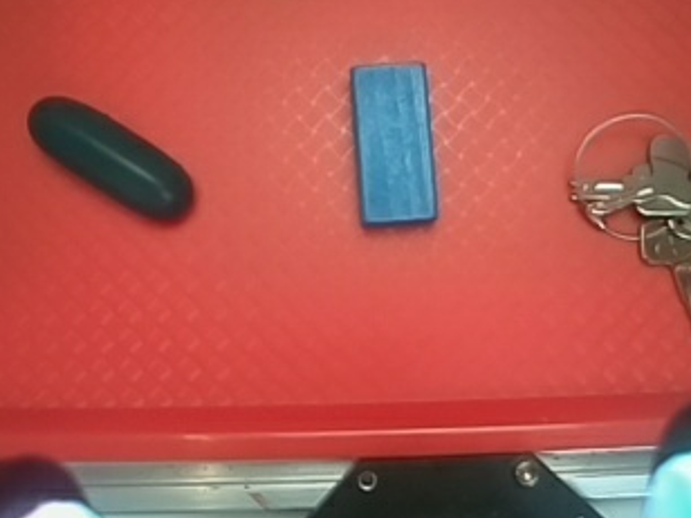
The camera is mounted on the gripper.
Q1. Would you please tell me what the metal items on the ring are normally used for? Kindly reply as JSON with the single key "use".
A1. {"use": "opening and closing locks"}

Q2. How wide does the hand have to open to take the dark teal oval case at x=113, y=160?
A2. roughly 2.5 cm

Q3. What's your best estimate of how long the dark teal oval case at x=113, y=160 is?
A3. 7.3 cm or so.

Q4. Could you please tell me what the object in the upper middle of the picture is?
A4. It is a blue rectangular block.

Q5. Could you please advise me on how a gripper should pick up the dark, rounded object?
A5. Please close the jaws gently across its narrow middle, since its smooth, rounded surface could roll or slip.

